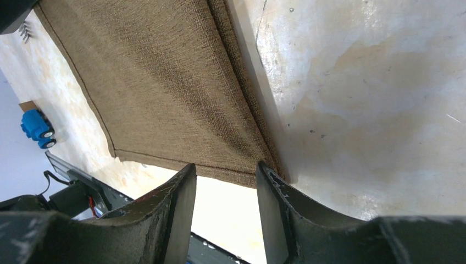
**How far in front of the end effector tip, along its axis, is the cloth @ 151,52 (cm)? No need to be exact. Digits only.**
7

**By how much, and which way, is the cloth off to the side of the gripper (cm)? No need to be exact. Digits only. Use signs: + is right.**
-5

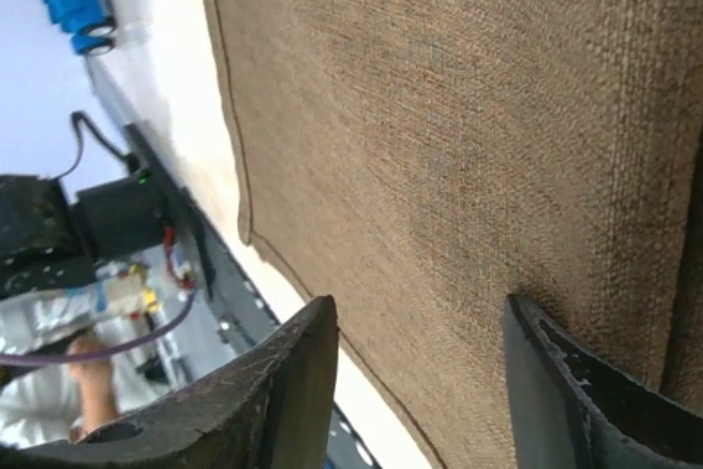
**How far in front of the end effector tip, along its axis, is the cloth @ 517,38 (cm)? No need to be exact. Digits only.**
2

**By how much, and which way, is the cloth @ 517,38 off to the side of the gripper (cm)? No need to be exact. Digits only. Use signs: + is right.**
+2

